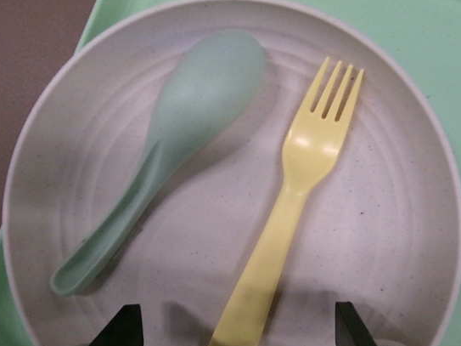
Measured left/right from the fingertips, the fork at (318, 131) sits four centimetres right.
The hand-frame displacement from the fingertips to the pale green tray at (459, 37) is eleven centimetres right, thirteen centimetres up and one centimetre forward.
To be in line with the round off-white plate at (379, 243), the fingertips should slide seven centimetres right.
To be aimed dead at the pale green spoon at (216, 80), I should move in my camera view up.
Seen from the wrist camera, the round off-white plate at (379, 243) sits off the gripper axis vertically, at four centimetres up.
